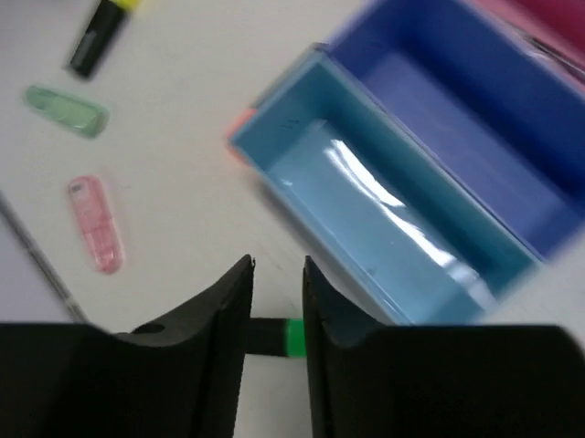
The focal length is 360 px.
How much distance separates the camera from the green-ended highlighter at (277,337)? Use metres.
The green-ended highlighter at (277,337) sits about 0.255m away.

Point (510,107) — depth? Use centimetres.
22.1cm or so.

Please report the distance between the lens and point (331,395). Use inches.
Somewhere near 2.2in.

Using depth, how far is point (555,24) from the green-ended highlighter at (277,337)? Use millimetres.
Around 288mm.

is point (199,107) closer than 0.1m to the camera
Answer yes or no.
no

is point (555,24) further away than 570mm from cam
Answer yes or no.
no

